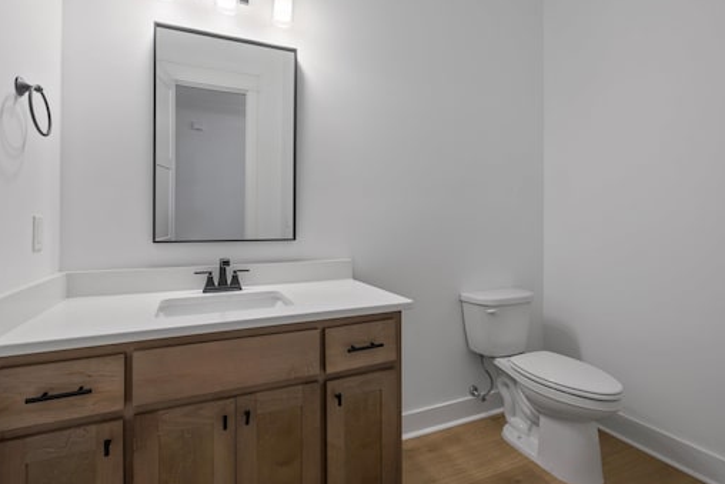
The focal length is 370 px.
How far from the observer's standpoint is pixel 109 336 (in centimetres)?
95

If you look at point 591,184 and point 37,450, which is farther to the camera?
point 591,184

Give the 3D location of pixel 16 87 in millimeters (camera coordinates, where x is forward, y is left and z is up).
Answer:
(959, 1023, 455)

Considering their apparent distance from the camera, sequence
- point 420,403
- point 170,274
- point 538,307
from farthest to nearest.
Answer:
1. point 538,307
2. point 420,403
3. point 170,274

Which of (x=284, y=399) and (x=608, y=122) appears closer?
(x=284, y=399)

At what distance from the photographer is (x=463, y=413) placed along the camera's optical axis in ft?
7.49

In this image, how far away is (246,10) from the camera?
157 centimetres

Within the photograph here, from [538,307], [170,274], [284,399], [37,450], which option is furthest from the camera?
[538,307]

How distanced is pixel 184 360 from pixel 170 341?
0.23ft

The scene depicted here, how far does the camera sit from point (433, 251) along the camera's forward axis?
214 centimetres

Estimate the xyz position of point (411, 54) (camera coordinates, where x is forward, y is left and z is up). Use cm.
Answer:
(201, -26, 105)

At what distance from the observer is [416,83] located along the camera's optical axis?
6.67ft

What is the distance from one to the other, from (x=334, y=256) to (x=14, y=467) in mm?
1316

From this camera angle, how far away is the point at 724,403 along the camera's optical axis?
183 cm

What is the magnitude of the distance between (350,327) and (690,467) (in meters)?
1.83

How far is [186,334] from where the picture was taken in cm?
105

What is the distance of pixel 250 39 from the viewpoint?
1588 millimetres

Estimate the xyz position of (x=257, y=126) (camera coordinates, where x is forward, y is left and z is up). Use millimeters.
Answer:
(1628, 493, 540)

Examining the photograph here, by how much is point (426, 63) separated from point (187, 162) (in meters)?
1.41

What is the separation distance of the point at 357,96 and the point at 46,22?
4.26ft

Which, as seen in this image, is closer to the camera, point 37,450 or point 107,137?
point 37,450

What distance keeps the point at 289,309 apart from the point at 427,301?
1070 mm

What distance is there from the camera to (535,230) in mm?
2551
